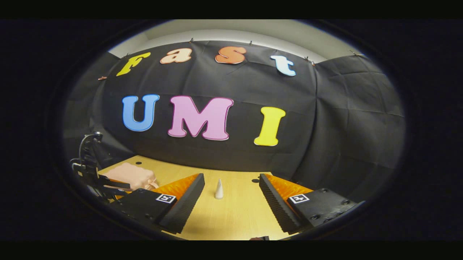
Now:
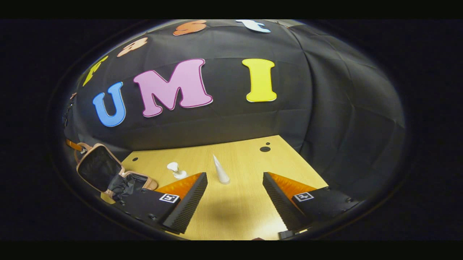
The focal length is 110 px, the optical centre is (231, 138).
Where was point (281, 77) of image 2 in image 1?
[286, 126]
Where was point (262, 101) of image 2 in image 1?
[265, 145]
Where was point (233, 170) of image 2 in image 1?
[227, 192]
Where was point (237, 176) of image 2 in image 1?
[230, 196]
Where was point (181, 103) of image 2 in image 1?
[203, 134]
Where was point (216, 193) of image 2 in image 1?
[208, 205]
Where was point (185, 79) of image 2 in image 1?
[213, 115]
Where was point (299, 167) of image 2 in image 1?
hidden
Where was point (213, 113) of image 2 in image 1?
[224, 147]
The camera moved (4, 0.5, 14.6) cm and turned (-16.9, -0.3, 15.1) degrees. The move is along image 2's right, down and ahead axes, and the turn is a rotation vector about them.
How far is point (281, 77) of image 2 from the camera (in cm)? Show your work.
Same point in image 1: (286, 126)
Lens distortion: too large to triangulate
Depth by eye ≈ 40.1 cm
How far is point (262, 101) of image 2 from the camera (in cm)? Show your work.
Same point in image 1: (265, 145)
Lens distortion: too large to triangulate
Depth by eye ≈ 47.3 cm
